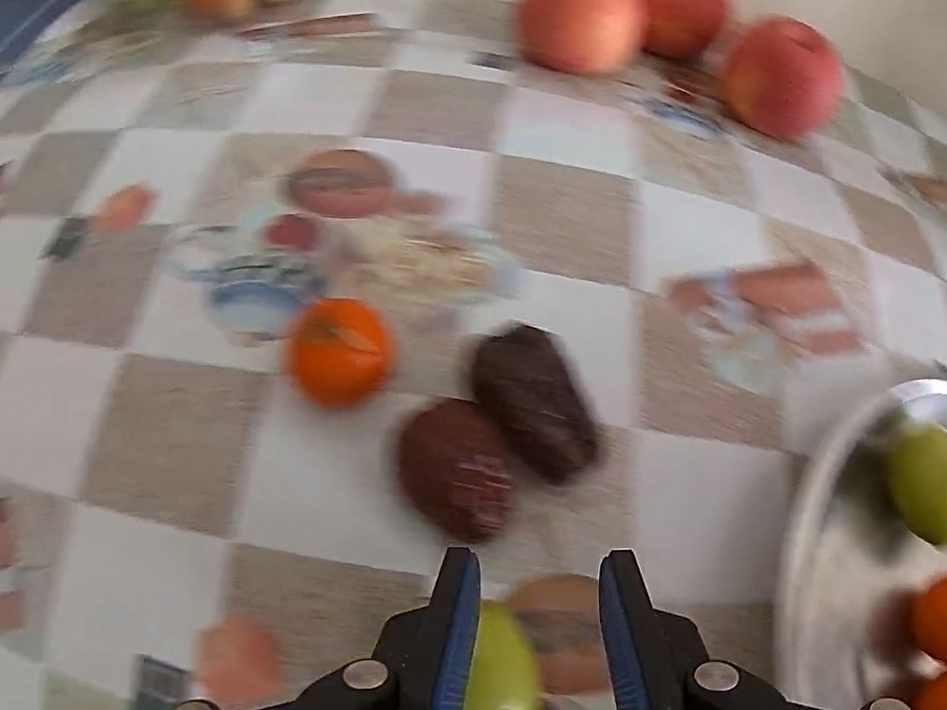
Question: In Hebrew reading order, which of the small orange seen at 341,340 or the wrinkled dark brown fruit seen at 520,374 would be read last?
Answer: the small orange

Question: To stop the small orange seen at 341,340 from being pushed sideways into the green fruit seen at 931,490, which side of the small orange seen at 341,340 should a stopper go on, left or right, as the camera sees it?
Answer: right

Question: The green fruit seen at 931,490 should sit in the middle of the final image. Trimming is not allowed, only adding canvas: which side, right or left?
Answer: right

